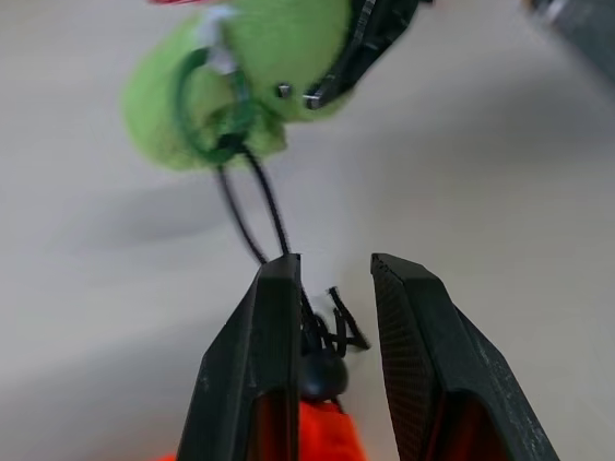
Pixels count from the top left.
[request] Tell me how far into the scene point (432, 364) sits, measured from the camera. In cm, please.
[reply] 6.3
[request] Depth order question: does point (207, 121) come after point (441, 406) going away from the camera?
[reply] Yes.
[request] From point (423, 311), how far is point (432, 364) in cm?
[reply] 1.0
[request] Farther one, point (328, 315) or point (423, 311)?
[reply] point (328, 315)
